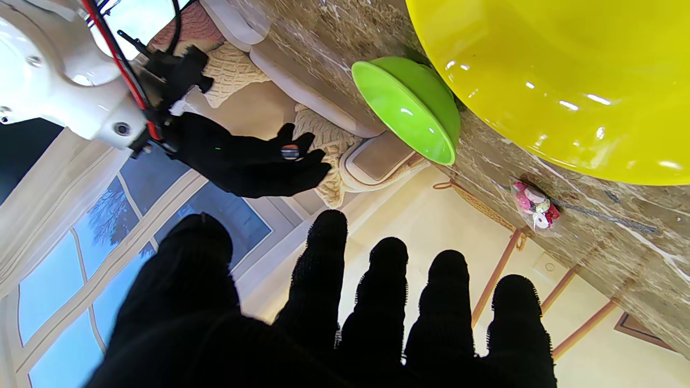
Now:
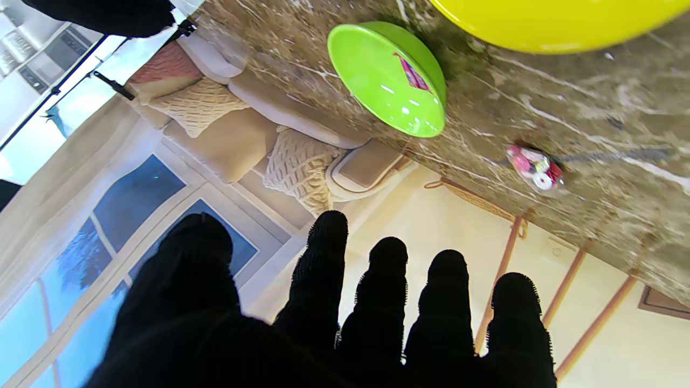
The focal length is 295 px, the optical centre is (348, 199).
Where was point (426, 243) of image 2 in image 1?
[429, 241]
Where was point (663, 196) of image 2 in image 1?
[646, 258]
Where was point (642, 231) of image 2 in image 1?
[625, 275]
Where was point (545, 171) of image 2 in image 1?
[544, 213]
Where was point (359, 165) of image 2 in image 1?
[373, 157]
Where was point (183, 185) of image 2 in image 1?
hidden
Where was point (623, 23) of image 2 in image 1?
[610, 170]
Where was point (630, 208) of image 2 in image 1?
[617, 257]
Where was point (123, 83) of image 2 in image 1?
[145, 43]
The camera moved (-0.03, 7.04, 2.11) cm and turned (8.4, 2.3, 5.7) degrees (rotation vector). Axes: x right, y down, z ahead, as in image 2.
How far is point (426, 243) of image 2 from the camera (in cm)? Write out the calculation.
Match in image 1: (429, 241)
Lens distortion: small
Corrected for the turn = (429, 241) rotated by (-8.4, -2.3, -5.7) degrees = (425, 278)
Disparity in y = 278 - 243 = 35 px
Pixels from centre = 278 - 199 = 79 px
Depth = (focal length * move down - pixels from centre * move ahead) / disparity = (295 * 7.04 - 79 * 2.11) / 35 = (2076.8 - 166.69) / 35 = 1910.11 / 35 = 54.6 cm
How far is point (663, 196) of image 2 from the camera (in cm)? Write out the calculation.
Match in image 1: (646, 258)
Lens distortion: small
Corrected for the turn = (646, 258) rotated by (-8.4, -2.3, -5.7) degrees = (639, 272)
Disparity in y = 272 - 196 = 76 px
Pixels from centre = 272 - 199 = 73 px
Depth = (focal length * move down - pixels from centre * move ahead) / disparity = (295 * 7.04 - 73 * 2.11) / 76 = (2076.8 - 154.03) / 76 = 1922.77 / 76 = 25.3 cm
